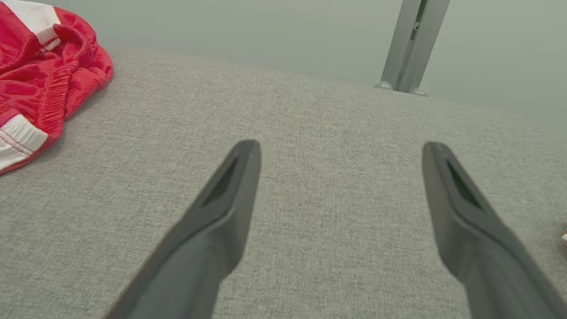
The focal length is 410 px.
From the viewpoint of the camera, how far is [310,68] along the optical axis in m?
0.733

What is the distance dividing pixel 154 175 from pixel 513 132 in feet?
1.107

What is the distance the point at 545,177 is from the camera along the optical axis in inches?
12.43

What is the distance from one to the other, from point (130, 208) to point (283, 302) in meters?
0.104

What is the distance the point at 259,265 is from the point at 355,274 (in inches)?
2.08

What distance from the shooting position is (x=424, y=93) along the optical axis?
2.439 ft

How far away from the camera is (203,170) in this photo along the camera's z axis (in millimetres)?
274

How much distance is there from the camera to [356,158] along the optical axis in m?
0.303

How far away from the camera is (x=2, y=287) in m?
0.201

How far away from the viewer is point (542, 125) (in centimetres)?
40.8

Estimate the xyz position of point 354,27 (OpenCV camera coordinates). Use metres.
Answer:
(0.125, -0.231, 0.682)

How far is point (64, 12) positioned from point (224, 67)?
15.9 centimetres

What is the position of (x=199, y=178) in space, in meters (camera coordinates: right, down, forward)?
(-0.053, 0.012, 0.268)

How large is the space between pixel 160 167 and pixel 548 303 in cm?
24.5

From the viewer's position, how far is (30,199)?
0.242 m

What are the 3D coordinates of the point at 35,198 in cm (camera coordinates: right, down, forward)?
(-14.1, 2.2, 24.3)

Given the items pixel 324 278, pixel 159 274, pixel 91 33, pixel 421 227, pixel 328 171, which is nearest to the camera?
pixel 159 274

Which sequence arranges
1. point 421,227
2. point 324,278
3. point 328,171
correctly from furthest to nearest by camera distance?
point 328,171 > point 421,227 > point 324,278

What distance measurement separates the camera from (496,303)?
0.066m

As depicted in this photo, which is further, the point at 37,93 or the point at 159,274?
the point at 37,93

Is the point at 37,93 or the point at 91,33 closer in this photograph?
the point at 37,93

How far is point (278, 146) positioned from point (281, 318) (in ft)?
0.445

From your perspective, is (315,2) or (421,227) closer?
(421,227)
